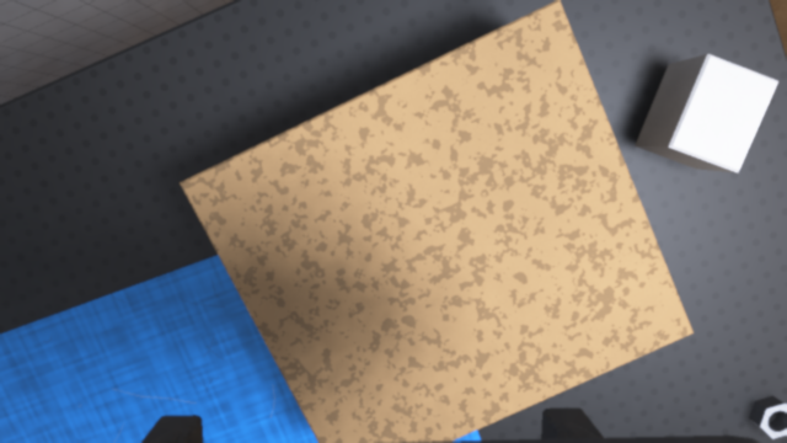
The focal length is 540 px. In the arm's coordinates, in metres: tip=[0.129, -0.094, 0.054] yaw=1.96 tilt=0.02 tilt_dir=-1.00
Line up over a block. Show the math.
Block: pixel (706, 113)
Spot straight below the gripper: (377, 323)
Error right in the picture ≈ 0.130 m
Error up in the picture ≈ 0.077 m
Picture right, in the arm's axes = (cos(yaw), sin(yaw)) = (cos(1.96), sin(1.96)) = (-0.379, 0.925)
Picture up, in the arm's axes = (-sin(yaw), cos(yaw)) = (-0.925, -0.379)
Move = error right × picture right + error up × picture up = 0.130 × (-0.379, 0.925) + 0.077 × (-0.925, -0.379) = (-0.120, 0.091) m
Goal = tip + move = (0.129, -0.094) + (-0.120, 0.091) = (0.009, -0.003) m
Length of the move = √((-0.120)² + 0.091²) = 0.151 m
Lined up before the move (within 0.02 m)? 0.151 ≥ 0.02, so no
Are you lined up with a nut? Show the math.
Nut: pixel (765, 412)
Spot straight below the gripper: (377, 323)
Error right in the picture ≈ 0.184 m
Error up in the picture ≈ -0.062 m
Picture right, in the arm's axes = (cos(yaw), sin(yaw)) = (cos(1.96), sin(1.96)) = (-0.379, 0.925)
Picture up, in the arm's axes = (-sin(yaw), cos(yaw)) = (-0.925, -0.379)
Move = error right × picture right + error up × picture up = 0.184 × (-0.379, 0.925) + (-0.062) × (-0.925, -0.379) = (-0.012, 0.194) m
Goal = tip + move = (0.129, -0.094) + (-0.012, 0.194) = (0.117, 0.100) m
Length of the move = √((-0.012)² + 0.194²) = 0.194 m
Lined up (within 0.02 m)? 0.194 ≥ 0.02, so no
